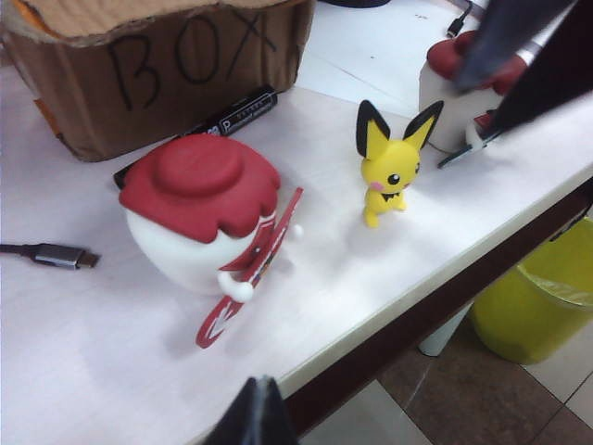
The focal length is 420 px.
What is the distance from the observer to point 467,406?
0.857m

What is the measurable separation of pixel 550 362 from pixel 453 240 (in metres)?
0.872

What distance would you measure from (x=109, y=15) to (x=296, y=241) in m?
0.138

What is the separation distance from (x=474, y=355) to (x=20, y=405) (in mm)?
934

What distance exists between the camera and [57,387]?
177 millimetres

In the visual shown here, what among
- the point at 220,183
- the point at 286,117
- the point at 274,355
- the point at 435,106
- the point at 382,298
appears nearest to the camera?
the point at 220,183

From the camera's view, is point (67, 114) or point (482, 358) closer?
point (67, 114)

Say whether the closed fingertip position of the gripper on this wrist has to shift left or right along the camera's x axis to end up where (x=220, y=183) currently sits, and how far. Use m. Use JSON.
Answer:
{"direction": "left", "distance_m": 0.024}

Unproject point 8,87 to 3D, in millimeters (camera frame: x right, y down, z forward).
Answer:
(-236, -109, 336)

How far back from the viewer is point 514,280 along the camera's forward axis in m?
0.805

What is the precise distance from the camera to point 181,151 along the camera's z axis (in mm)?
172

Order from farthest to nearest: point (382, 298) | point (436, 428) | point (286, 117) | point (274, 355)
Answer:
point (436, 428)
point (286, 117)
point (382, 298)
point (274, 355)

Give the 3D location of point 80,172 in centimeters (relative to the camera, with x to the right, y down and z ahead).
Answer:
(-14.3, -3.2, 27.1)

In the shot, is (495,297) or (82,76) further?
(495,297)

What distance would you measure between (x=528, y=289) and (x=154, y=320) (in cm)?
76.3

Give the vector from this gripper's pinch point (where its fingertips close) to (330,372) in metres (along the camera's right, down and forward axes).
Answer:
(0.022, 0.038, 0.120)

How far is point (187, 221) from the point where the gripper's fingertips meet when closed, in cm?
8.3

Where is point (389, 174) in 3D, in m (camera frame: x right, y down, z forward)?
(0.046, -0.026, 0.224)

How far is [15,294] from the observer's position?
20.7cm

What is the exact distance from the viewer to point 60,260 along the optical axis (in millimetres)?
214

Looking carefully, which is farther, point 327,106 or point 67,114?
point 327,106

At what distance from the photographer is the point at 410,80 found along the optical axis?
1.243 feet

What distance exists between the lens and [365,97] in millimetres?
354

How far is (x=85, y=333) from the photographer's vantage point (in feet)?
0.638

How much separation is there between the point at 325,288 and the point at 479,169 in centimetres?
15.3

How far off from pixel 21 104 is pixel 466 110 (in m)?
0.323

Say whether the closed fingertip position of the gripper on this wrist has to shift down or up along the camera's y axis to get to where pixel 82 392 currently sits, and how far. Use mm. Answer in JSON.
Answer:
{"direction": "down", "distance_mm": 32}
